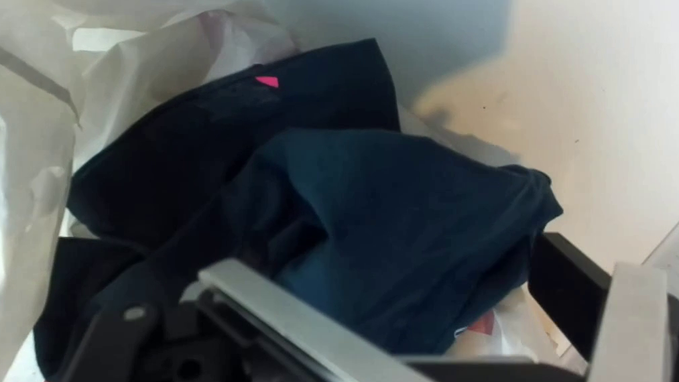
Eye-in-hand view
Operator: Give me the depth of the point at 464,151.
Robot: 27.6 centimeters
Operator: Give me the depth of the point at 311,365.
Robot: 8.4 centimeters
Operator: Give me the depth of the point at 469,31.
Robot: 24.8 centimeters
